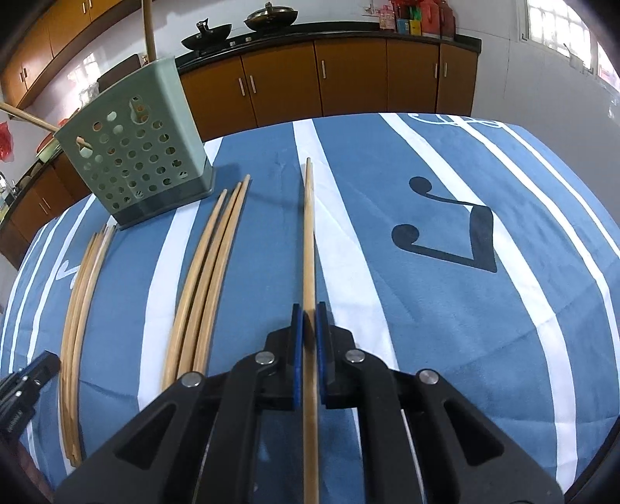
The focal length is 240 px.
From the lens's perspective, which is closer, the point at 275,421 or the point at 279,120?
the point at 275,421

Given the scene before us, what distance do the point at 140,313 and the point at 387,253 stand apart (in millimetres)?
183

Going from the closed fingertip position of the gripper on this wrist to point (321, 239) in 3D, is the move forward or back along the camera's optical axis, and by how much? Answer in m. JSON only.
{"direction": "forward", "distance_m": 0.035}

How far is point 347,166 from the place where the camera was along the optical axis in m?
0.22

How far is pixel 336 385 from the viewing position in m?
0.07

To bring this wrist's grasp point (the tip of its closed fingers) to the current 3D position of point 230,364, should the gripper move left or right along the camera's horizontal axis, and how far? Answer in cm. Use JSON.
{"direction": "left", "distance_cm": 4.4}

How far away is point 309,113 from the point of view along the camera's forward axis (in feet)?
3.90

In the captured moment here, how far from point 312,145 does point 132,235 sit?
0.727 ft

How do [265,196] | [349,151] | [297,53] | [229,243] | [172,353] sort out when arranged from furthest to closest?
[297,53] → [349,151] → [265,196] → [229,243] → [172,353]

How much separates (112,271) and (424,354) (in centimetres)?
26.2

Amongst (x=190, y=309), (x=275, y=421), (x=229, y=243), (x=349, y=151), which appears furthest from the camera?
(x=349, y=151)

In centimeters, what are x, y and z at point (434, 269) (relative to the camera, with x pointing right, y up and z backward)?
(8.1, -1.1, -13.8)

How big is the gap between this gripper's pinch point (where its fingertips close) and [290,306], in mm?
15

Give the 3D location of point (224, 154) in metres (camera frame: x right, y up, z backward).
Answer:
(-0.106, 0.124, -0.268)

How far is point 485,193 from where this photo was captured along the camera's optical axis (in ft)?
0.59

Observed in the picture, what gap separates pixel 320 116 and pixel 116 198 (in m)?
1.29

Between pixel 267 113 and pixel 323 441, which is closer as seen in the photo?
pixel 323 441

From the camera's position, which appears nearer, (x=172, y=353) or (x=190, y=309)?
(x=172, y=353)

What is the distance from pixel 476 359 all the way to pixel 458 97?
1819 mm

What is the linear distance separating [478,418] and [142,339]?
18.6 centimetres

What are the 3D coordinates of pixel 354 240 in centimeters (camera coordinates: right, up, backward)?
(3.1, 0.9, -16.0)

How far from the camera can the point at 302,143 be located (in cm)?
25.9

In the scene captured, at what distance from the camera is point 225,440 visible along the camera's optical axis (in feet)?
0.13

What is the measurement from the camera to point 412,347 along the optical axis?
111 mm

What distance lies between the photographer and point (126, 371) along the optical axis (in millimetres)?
113

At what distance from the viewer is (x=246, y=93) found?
1020 millimetres

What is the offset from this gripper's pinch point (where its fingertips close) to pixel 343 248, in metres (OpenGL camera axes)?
(0.022, 0.039, -0.028)
